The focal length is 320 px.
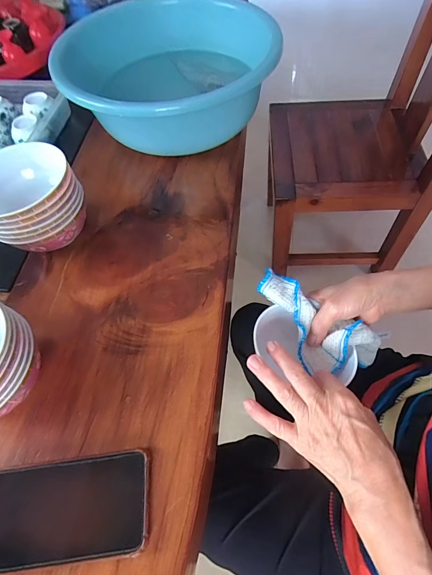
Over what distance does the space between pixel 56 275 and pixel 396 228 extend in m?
0.962

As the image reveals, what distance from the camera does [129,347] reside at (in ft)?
1.169

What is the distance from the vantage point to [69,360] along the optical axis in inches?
14.10

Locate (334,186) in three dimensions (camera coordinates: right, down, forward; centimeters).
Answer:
(31.1, -26.6, 82.3)

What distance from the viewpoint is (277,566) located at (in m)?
0.410

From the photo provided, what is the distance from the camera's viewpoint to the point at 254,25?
19.72 inches

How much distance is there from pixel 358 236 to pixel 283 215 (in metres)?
0.478

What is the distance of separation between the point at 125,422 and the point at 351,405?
0.209 meters

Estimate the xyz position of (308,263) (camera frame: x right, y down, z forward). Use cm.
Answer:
(32.6, -8.3, 110.3)

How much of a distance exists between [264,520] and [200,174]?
1.632 ft

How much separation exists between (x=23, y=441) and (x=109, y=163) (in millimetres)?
378

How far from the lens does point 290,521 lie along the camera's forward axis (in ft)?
1.411

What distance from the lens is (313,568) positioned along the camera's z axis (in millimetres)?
394

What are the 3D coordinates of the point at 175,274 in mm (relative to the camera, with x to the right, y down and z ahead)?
(-47, -16, 397)

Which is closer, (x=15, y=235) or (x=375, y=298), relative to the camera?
(x=375, y=298)

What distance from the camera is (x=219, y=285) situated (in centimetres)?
38.1

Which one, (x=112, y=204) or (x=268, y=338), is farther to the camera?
(x=112, y=204)

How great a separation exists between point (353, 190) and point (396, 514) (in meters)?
0.759

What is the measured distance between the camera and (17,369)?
295mm

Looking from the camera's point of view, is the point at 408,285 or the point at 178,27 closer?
the point at 408,285

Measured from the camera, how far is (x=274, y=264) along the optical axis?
43.71 inches

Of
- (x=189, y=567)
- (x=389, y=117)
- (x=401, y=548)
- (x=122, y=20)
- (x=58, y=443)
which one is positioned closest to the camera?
(x=401, y=548)

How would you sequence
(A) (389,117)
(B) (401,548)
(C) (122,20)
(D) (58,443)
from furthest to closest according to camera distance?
(A) (389,117)
(C) (122,20)
(D) (58,443)
(B) (401,548)
